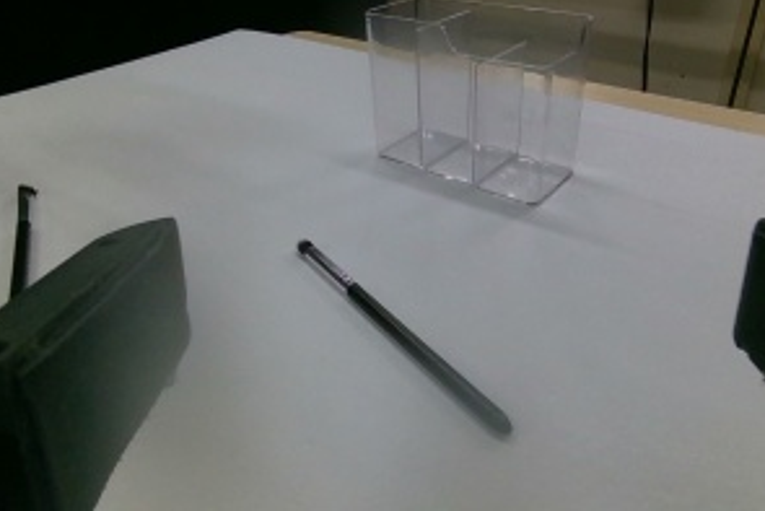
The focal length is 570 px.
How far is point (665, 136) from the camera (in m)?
0.409
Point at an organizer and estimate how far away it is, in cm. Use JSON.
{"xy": [475, 63], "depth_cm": 31.3}
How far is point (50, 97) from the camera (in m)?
0.540
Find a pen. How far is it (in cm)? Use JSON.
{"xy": [473, 400], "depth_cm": 20.9}
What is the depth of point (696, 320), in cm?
24.7
